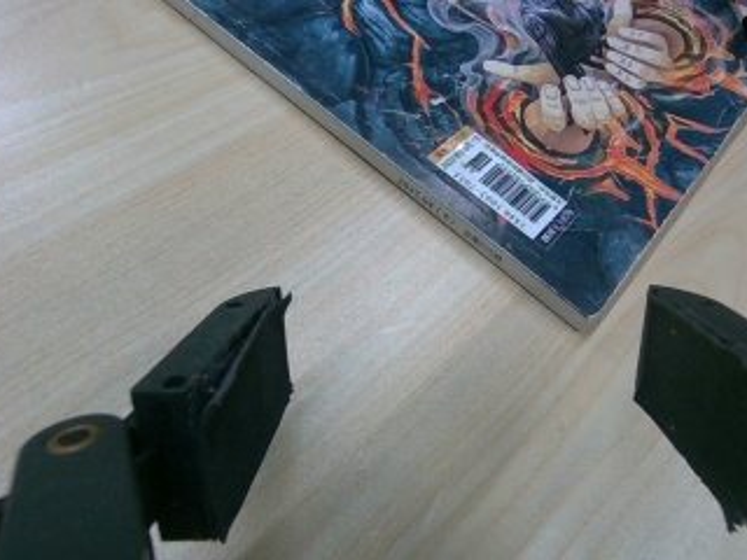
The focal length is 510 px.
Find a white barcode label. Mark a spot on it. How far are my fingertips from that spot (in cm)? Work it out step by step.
Where the fingertips would meet: pixel (468, 313), depth ≈ 11.4 cm
White barcode label: pixel (482, 169), depth ≈ 14.9 cm
Forward = object depth - fingertip depth = 14.9 - 11.4 = 3.5 cm
Right of the fingertips ≈ 0.7 cm
Down from the fingertips ≈ -4.0 cm
Total distance = sqrt(forward^2 + right^2 + down^2) = sqrt(3.5^2 + 0.7^2 + (-4.0)^2) = 5.4 cm
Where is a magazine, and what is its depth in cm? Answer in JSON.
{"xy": [542, 110], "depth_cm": 16.6}
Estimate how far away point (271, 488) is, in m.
0.106
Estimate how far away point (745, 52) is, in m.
0.200
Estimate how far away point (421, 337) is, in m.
0.129
